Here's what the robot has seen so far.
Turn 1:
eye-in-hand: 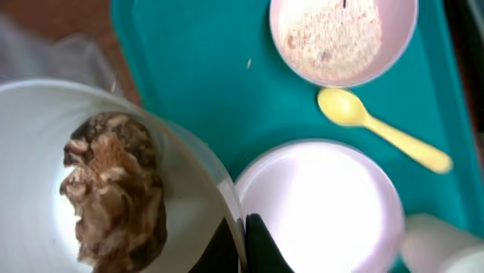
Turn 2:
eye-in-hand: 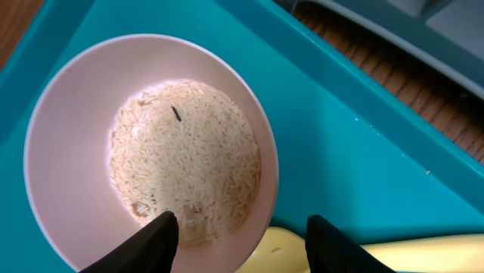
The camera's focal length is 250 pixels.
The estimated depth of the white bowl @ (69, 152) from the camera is 15.0 cm.
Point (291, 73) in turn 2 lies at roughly 14.6 cm from the camera.
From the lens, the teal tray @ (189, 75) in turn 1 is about 26.7 cm away.
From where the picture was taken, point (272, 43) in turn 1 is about 25.8 cm away.
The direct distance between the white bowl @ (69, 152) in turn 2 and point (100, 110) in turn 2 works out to 3.2 cm.
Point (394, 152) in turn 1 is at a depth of 26.7 cm.
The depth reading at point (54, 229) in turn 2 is 13.0 cm.
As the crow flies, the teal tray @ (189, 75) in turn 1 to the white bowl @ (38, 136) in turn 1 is 17.6 cm.
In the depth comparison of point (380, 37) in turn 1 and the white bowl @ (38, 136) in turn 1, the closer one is the white bowl @ (38, 136) in turn 1.
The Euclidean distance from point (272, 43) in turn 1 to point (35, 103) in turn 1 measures 21.4 cm.
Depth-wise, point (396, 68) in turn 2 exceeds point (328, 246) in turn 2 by 6.7 cm.
